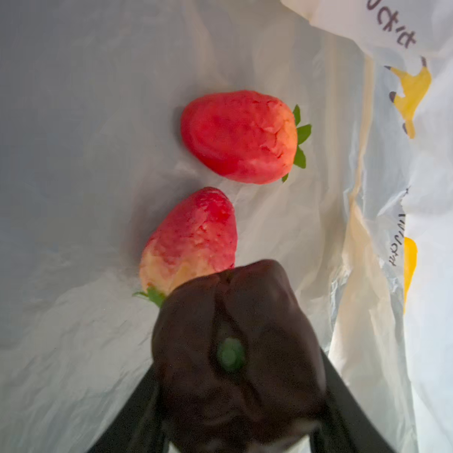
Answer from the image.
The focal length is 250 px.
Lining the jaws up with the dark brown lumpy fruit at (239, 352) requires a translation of 0.0 centimetres right and 2.4 centimetres up.
